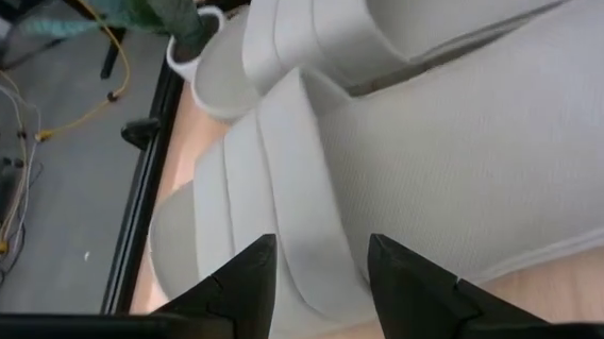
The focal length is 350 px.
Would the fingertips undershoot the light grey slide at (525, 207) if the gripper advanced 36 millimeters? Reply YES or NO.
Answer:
NO
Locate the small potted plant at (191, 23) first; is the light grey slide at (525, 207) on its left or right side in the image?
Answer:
right
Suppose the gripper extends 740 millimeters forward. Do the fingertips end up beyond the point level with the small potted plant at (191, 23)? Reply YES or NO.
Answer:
YES
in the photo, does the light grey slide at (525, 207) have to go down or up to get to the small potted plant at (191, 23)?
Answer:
up
